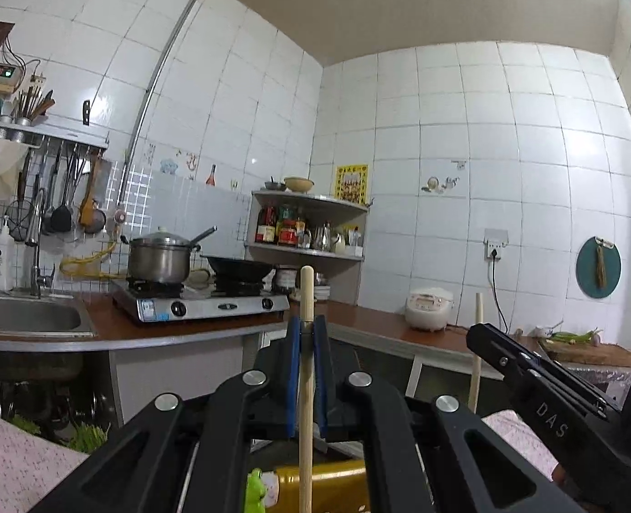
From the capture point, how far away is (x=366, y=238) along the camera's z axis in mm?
1830

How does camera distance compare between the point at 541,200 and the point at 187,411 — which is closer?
the point at 187,411

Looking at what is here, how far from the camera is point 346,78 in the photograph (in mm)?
2008

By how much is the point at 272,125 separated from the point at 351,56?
1024mm

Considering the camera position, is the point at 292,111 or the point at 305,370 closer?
the point at 305,370

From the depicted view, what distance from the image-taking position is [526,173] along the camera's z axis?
1252 mm

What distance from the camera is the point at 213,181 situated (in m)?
1.462

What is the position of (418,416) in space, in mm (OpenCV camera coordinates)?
(30, 46, 67)

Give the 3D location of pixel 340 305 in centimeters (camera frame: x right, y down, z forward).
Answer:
(15.6, 31.1, 175.9)

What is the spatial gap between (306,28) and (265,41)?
355 millimetres

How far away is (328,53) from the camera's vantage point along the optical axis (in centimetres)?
195.4

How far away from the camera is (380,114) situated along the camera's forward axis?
1.830 metres

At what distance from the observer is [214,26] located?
122.0cm

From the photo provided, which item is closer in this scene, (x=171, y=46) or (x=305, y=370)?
(x=305, y=370)

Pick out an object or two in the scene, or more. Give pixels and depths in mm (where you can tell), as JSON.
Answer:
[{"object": "sink", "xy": [18, 318]}, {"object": "green utensil", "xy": [255, 507]}, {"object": "yellow utensil holder", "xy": [333, 503]}, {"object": "pot", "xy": [159, 261], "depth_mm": 875}, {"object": "upright wooden chopstick", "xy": [306, 291], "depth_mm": 135}]

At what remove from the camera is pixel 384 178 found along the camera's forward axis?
5.874 ft

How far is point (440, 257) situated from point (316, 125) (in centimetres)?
143.5

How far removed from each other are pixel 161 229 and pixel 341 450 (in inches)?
55.03
